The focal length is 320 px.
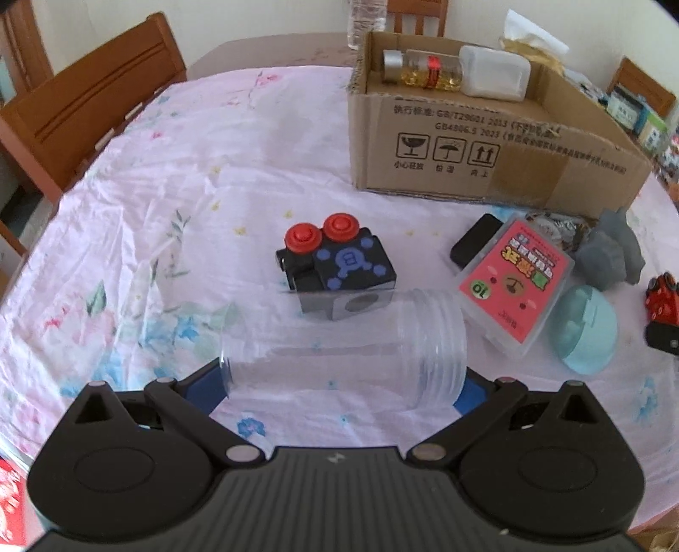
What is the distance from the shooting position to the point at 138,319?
0.530 feet

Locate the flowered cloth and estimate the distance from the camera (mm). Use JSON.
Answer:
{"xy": [170, 178], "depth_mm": 231}

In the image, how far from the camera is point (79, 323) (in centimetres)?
16.1

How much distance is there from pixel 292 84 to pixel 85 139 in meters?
0.320

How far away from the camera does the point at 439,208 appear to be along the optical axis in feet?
0.686

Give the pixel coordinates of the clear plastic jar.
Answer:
(345, 346)

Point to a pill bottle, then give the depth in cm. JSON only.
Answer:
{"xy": [422, 70], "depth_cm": 27.5}

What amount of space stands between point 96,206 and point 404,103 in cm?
26.6

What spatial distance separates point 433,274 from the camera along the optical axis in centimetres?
18.0

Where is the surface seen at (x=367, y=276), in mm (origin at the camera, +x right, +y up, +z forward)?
(15, 4, 148)

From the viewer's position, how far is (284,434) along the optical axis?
134 mm

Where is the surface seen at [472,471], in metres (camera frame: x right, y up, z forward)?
(0.027, -0.037, 0.050)

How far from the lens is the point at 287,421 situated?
0.137m

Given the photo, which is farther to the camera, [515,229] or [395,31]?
[395,31]

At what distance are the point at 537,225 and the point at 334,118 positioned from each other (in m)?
0.207

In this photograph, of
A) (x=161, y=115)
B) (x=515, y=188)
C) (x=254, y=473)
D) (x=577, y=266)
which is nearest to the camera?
(x=254, y=473)

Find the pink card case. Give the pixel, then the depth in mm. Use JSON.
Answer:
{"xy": [516, 280], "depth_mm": 154}

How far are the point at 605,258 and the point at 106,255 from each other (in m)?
0.341

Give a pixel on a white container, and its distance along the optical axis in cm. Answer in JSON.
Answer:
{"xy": [495, 79], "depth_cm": 27.3}

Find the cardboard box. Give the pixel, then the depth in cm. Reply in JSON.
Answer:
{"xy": [488, 157], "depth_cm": 17.7}

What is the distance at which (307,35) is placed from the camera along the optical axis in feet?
1.681

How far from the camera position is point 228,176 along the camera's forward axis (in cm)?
22.7

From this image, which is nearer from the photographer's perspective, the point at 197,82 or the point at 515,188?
the point at 515,188
